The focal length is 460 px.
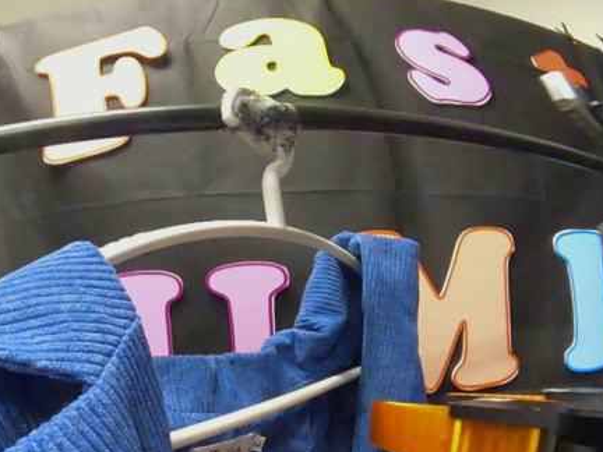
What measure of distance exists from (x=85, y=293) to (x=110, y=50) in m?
0.85

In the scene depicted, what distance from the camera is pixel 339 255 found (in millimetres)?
263

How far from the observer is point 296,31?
2.683 feet

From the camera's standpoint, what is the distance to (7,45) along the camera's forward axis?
0.79 m

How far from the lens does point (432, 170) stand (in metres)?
0.75

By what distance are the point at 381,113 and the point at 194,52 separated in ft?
2.12

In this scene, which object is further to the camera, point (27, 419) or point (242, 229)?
point (242, 229)

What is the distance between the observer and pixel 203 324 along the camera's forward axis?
62.8 cm

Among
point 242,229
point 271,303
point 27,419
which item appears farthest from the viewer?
point 271,303

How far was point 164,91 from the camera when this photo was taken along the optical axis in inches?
29.94

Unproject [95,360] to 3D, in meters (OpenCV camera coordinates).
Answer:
(-0.046, 0.034, 0.088)

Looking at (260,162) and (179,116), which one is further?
(260,162)

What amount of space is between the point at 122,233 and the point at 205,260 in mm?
149

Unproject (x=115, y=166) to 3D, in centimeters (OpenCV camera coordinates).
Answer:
(-30.0, -12.4, 70.5)

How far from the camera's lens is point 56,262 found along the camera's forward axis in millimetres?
105

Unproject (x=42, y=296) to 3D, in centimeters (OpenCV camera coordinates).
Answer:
(-6.3, 1.8, 9.5)

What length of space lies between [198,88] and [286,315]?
0.47 m

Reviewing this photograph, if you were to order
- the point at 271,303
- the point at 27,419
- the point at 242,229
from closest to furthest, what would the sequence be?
the point at 27,419 < the point at 242,229 < the point at 271,303

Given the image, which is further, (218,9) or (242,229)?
(218,9)

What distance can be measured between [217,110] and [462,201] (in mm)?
619

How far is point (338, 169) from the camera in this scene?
2.388ft

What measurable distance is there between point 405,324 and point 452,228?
52.2 centimetres

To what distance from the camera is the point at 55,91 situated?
0.75 meters
